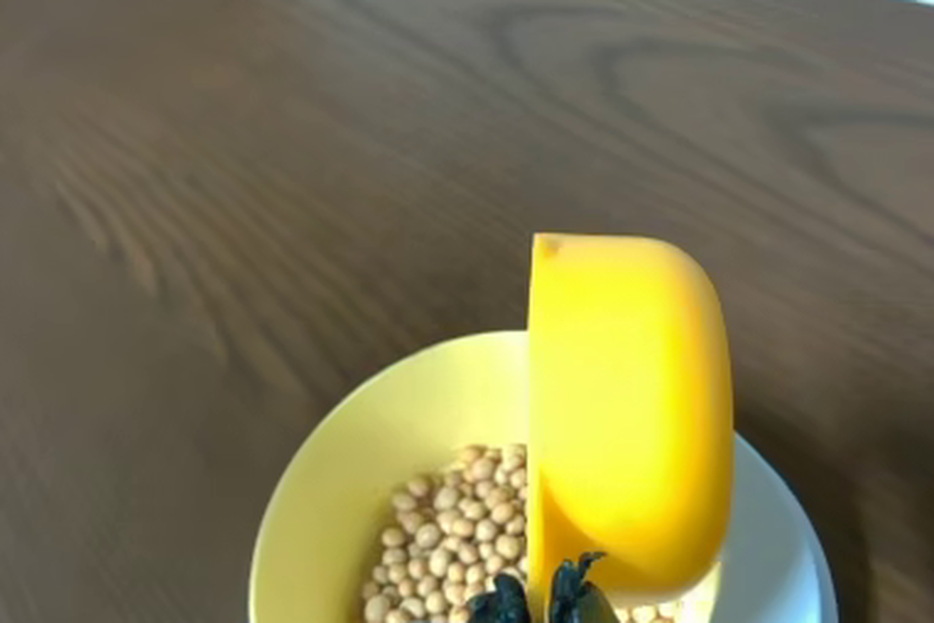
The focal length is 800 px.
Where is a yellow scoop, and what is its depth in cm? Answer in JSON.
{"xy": [631, 364], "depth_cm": 11.0}
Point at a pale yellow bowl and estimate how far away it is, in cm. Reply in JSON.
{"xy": [444, 401], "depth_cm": 23.8}
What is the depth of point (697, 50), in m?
0.410
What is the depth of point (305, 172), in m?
0.435
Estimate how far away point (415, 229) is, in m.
0.387
